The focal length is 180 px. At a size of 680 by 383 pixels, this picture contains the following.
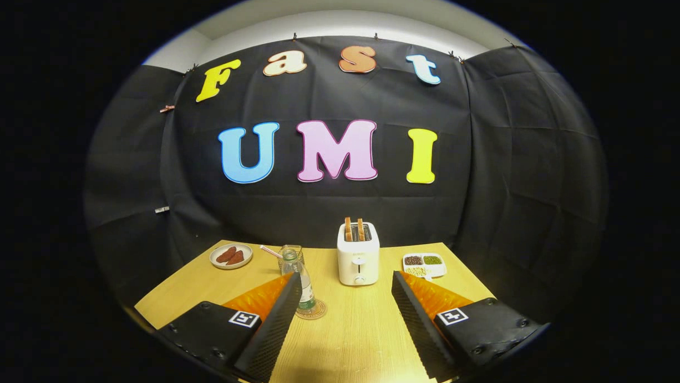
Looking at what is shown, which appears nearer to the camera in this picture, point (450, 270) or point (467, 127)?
point (450, 270)

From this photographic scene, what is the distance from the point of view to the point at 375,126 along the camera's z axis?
789 mm

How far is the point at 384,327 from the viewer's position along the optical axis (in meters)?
0.30

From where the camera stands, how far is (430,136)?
2.632ft

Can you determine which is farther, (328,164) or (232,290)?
(328,164)

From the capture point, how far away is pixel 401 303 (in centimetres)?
9.8

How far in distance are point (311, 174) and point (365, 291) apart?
1.925ft

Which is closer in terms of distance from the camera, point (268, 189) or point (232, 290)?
point (232, 290)

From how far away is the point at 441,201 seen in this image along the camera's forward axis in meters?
0.85

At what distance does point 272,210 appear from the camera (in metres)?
0.83

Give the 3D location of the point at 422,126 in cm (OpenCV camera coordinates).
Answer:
(41.1, -38.0, 79.6)

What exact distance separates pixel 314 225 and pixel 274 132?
54.3cm

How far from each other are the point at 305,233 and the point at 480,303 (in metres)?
0.84

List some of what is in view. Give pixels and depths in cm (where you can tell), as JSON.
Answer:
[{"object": "clear bottle", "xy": [284, 255]}, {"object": "wooden table", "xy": [348, 338]}, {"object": "round coaster", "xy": [317, 312], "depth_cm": 35.9}, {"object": "white toaster", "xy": [358, 259], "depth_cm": 46.4}]

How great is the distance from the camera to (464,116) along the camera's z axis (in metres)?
0.79

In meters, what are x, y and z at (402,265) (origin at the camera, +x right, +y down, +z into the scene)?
(0.228, 0.308, 0.590)

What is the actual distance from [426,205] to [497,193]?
1.430 feet

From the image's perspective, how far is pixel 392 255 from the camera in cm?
66.8
